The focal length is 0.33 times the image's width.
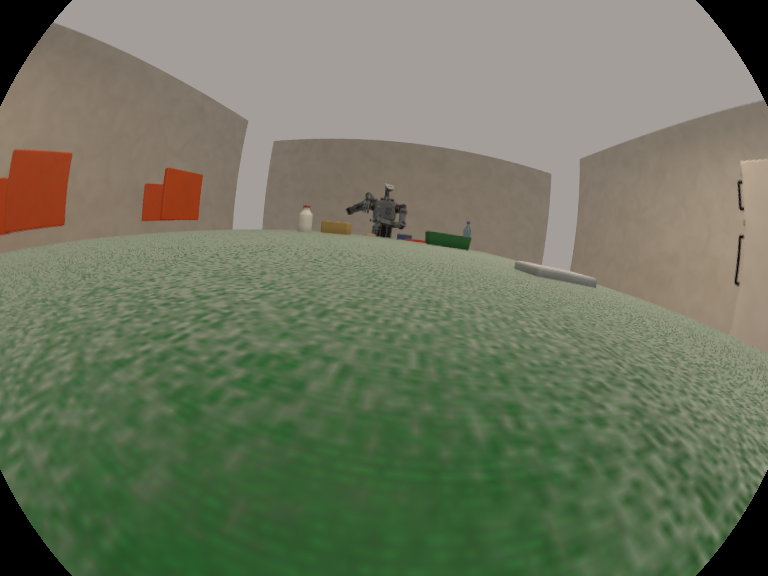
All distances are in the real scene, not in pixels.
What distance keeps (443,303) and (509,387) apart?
0.111 metres

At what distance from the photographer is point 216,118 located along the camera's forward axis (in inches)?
148.58

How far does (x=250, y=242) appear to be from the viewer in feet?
1.708

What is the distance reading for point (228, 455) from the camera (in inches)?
1.50

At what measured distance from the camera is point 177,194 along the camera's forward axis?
4.921 feet

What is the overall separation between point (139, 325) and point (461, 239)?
2027mm

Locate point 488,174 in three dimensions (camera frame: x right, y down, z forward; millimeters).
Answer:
(2937, -3190, 6304)

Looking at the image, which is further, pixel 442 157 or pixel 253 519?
pixel 442 157

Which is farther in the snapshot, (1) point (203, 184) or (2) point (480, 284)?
(1) point (203, 184)

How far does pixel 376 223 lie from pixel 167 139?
4138 millimetres

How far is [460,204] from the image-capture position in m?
6.564

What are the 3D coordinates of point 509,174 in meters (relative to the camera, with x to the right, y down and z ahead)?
(3.594, -3.251, 6.233)

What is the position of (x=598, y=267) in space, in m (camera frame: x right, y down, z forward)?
(4.347, -0.415, 3.902)

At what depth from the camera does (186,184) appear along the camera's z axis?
1.571m

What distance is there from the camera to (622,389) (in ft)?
0.231

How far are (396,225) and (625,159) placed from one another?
472.4 cm

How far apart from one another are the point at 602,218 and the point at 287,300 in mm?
5969

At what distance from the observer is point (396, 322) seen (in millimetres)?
135

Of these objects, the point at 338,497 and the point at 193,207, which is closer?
the point at 338,497

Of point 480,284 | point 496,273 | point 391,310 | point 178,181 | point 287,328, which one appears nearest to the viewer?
point 287,328

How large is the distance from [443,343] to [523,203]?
7819 mm

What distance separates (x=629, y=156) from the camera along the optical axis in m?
2.704

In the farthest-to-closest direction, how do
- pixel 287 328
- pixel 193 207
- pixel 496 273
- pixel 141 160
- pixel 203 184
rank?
pixel 203 184 → pixel 141 160 → pixel 193 207 → pixel 496 273 → pixel 287 328
